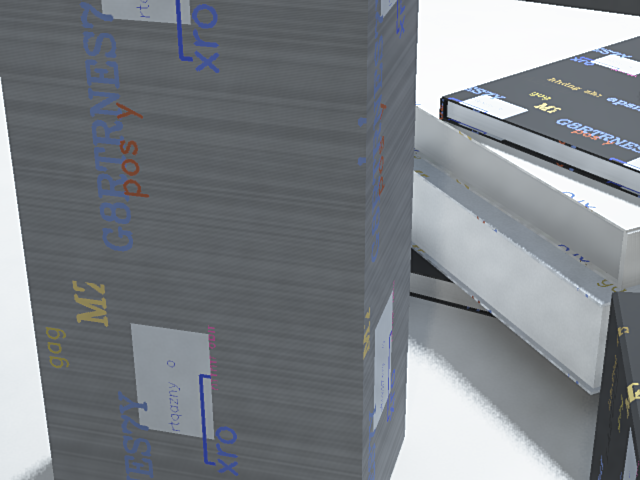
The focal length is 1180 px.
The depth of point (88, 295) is 31.6 cm.
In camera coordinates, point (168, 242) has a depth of 30.2 cm.
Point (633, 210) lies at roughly 38.3 cm from the camera.
